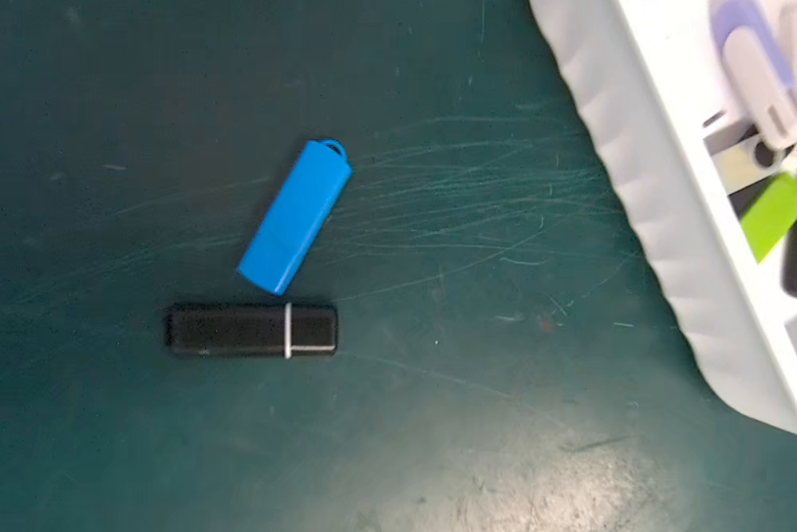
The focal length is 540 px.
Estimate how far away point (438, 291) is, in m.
0.203
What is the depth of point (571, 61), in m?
0.193
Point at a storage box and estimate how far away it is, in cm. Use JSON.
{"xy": [605, 141], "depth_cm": 19.7}
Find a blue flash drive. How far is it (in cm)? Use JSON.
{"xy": [294, 217], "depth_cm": 18.3}
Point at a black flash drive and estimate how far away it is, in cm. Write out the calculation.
Pixel: (250, 331)
Opposite edges: (165, 330), (337, 329)
Size in pixels = √((337 - 165)² + (330 - 329)²) = 172 px
Actual size ≈ 5.6 cm
Distance from the camera = focal length · actual size / size in pixels = 540 · 5.6 / 172 = 17.6 cm
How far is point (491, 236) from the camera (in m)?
0.206
